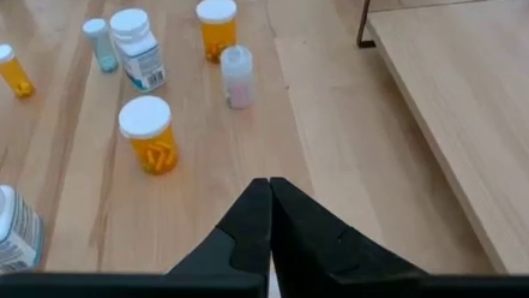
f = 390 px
the white cap at (146, 113) left-right relation to gripper = left
the white cap at (146, 113) depth from viewpoint = 13.3 inches
